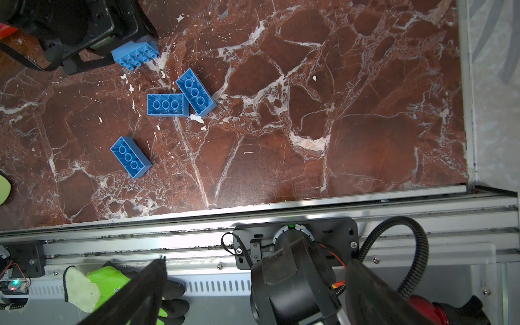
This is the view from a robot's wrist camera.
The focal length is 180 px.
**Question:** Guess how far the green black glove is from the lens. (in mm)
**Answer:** 347 mm

